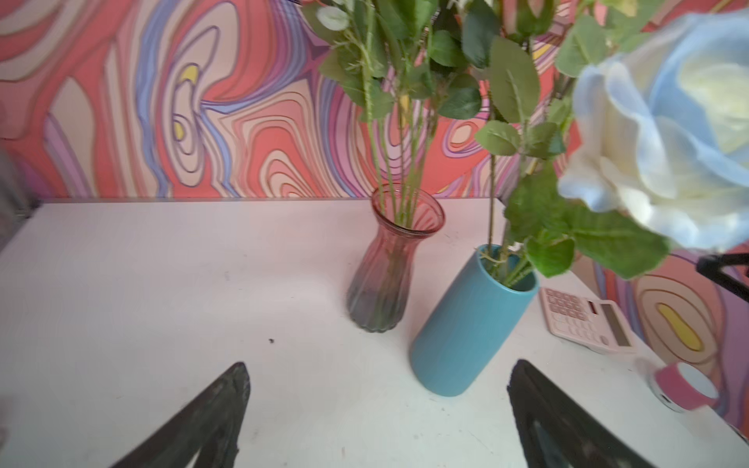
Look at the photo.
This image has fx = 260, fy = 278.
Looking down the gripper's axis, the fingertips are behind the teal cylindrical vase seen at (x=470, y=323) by 16.0 cm.
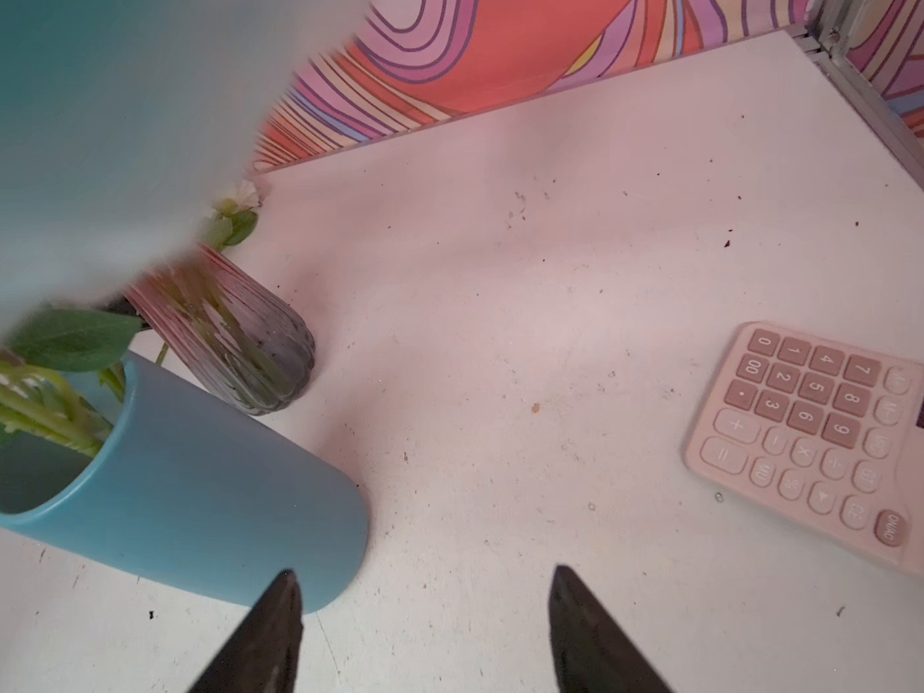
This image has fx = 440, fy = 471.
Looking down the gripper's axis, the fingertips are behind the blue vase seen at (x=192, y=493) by 8.0 cm.
